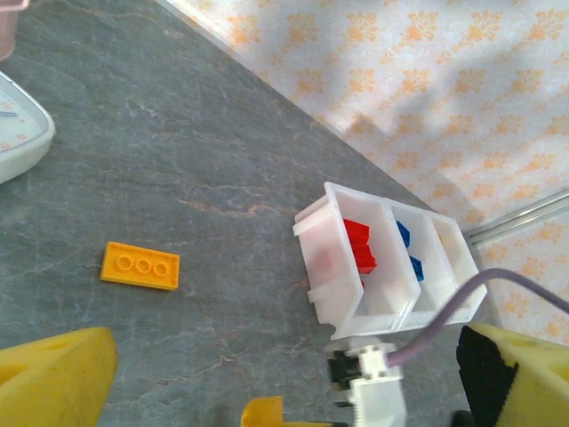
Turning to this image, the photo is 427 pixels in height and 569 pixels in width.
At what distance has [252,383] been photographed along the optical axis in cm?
33.2

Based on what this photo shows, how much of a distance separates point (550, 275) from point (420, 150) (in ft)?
1.344

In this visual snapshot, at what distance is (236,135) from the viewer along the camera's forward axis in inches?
19.18

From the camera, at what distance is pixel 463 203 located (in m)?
0.861

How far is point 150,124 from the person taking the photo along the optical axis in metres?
0.400

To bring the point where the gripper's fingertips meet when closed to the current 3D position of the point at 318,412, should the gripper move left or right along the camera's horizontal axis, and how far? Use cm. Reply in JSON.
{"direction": "right", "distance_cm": 3.9}

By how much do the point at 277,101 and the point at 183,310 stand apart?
15.98 inches

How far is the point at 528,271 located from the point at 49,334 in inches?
36.89

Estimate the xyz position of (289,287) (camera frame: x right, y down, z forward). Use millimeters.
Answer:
(11, 88, 419)

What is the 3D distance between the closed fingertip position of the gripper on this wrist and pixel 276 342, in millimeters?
297

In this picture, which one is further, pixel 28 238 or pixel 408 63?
pixel 408 63

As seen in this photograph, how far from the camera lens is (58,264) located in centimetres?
27.4

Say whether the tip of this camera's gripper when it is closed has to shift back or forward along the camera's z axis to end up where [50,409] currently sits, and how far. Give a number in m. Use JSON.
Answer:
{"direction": "back", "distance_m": 0.022}

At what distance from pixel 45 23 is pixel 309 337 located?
0.450 metres

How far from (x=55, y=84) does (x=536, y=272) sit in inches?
38.14

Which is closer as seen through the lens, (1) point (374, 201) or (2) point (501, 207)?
(1) point (374, 201)

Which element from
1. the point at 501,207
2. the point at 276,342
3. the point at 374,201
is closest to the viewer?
the point at 276,342

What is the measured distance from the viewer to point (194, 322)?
1.063 feet

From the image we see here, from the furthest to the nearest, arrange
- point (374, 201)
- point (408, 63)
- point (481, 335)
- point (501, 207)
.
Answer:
point (501, 207), point (408, 63), point (374, 201), point (481, 335)

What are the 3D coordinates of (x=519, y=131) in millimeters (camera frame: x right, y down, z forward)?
(477, -165, 689)

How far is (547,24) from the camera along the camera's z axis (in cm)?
53.6

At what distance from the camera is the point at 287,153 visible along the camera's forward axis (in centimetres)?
54.8

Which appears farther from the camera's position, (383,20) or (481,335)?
(383,20)

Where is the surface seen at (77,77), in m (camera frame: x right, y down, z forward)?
(-0.213, -0.144, 0.365)

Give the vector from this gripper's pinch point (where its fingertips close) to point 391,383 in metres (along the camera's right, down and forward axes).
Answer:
(0.070, 0.073, 0.127)

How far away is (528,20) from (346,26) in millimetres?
276

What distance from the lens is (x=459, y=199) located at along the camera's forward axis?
2.791 ft
